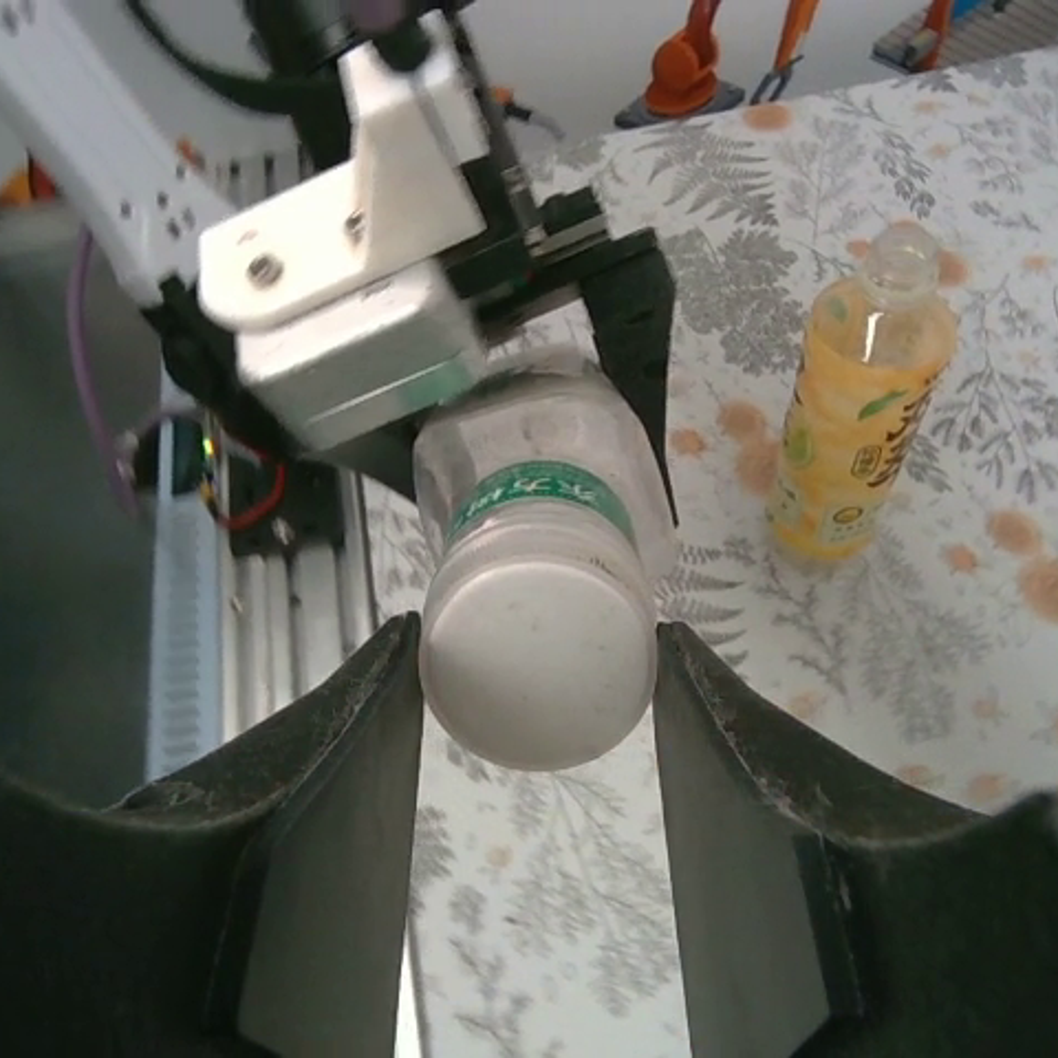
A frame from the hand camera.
What is the depth value of the amber bottle at (858, 430)? (in centimetres) Round it. 39 cm.
Width of the amber bottle at (858, 430) please. (in centimetres) Round it. 6 cm.
i need the depth for the white cap at (527, 688)
(in centimetres) Round it. 14 cm.
